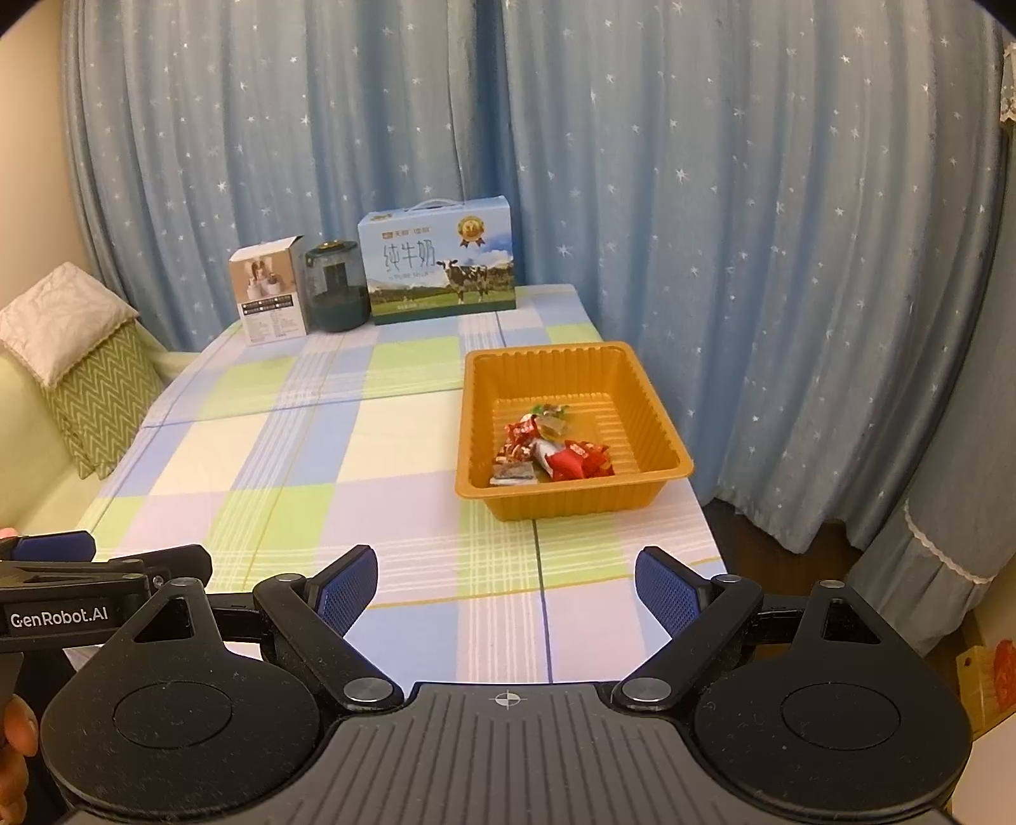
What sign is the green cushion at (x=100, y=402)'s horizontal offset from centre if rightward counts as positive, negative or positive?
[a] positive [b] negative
b
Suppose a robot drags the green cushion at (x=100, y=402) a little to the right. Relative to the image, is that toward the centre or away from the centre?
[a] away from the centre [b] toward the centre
b
